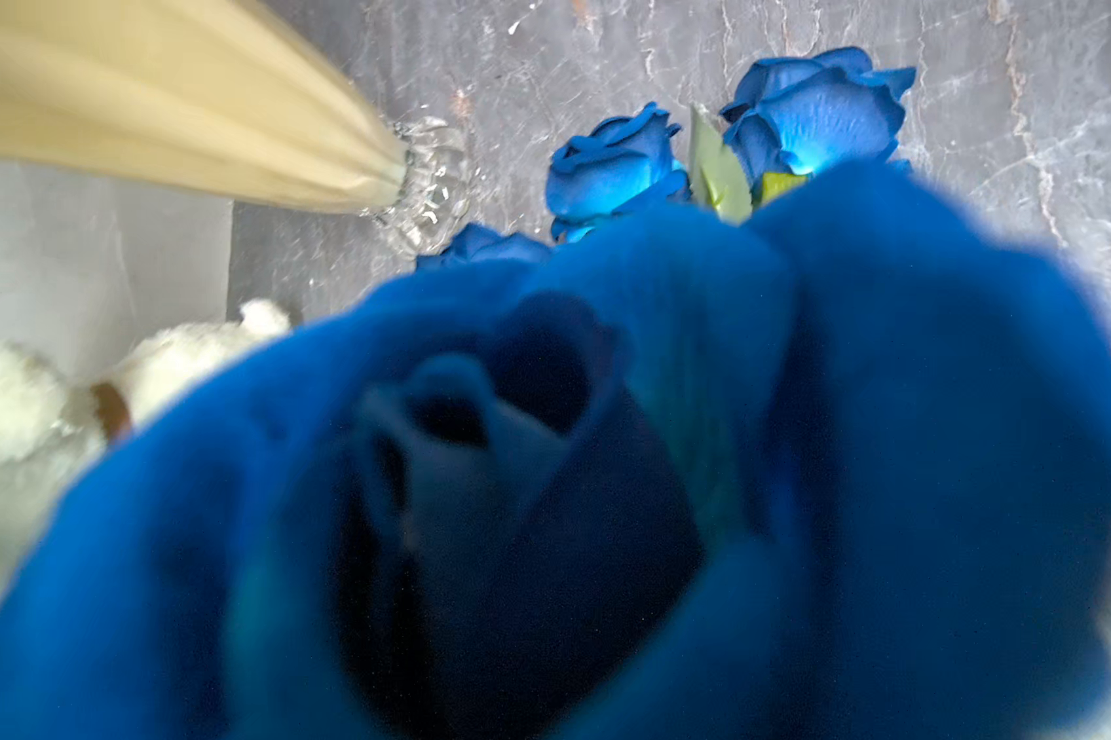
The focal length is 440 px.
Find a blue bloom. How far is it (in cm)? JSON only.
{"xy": [617, 173], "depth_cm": 17.8}
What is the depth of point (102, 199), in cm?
41.1
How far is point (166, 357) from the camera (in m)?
0.30
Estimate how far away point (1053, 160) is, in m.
0.15
